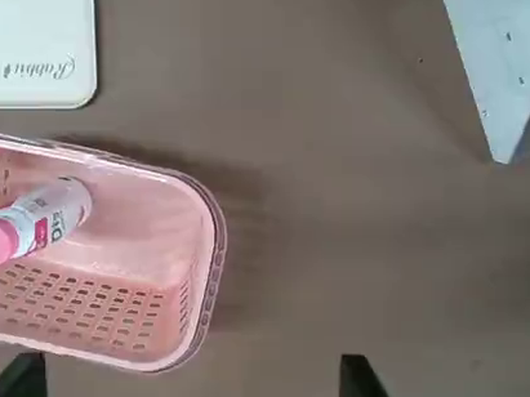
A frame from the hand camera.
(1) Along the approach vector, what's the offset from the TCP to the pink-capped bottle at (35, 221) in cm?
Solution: Roughly 30.5 centimetres.
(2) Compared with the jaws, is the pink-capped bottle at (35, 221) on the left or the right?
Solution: Should be left.
